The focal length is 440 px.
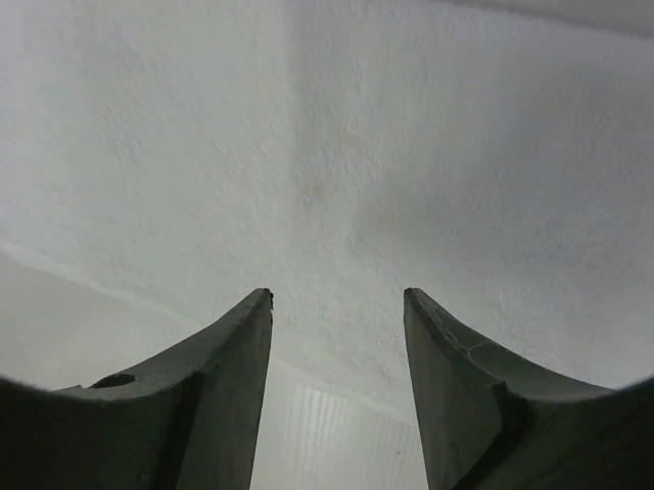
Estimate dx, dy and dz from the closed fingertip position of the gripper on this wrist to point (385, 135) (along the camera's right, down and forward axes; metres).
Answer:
(0.019, -0.059, 0.016)

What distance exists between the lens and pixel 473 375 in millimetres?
76

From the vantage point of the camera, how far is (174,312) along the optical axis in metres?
0.26

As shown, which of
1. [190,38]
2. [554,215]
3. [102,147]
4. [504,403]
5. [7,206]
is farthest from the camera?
[7,206]

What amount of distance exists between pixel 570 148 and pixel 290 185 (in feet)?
0.35

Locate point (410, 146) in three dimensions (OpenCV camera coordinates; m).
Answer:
(0.031, -0.037, 0.164)

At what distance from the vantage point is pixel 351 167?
177 mm

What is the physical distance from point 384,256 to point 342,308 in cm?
3.7

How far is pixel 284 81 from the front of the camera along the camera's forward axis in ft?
0.57

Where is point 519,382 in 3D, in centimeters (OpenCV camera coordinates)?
(3.2, 2.3, 7.1)

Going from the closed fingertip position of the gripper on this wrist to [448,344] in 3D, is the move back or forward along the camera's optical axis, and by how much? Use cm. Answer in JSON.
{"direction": "back", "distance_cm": 5.6}

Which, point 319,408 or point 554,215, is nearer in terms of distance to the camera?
point 554,215

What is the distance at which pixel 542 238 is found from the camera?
15.8 centimetres

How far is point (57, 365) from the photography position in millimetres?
343

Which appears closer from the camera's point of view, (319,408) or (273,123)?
(273,123)

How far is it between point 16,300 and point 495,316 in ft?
1.08

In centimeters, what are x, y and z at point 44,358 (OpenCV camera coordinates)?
(-21.9, 8.9, 34.8)

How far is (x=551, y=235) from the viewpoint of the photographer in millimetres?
157

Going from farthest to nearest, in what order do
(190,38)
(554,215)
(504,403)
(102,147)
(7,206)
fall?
(7,206), (102,147), (190,38), (554,215), (504,403)

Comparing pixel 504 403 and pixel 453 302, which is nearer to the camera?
pixel 504 403

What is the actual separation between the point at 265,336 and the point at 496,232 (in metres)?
0.09

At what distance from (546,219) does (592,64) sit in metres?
0.05

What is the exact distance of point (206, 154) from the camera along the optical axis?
202mm

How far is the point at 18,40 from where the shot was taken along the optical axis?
21.8 cm

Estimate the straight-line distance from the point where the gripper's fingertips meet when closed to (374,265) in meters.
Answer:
0.05

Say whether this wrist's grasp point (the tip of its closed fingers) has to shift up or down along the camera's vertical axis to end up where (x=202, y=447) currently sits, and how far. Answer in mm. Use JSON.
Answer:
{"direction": "down", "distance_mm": 18}
